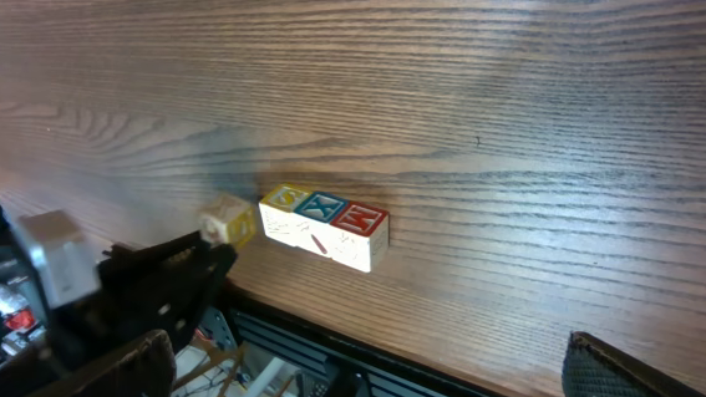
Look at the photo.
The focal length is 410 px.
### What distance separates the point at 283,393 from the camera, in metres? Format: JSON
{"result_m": 2.254}

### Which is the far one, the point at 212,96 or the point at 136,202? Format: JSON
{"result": "point at 136,202"}

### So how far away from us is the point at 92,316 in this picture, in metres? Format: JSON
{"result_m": 0.245}

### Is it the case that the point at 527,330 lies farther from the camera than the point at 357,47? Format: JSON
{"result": true}

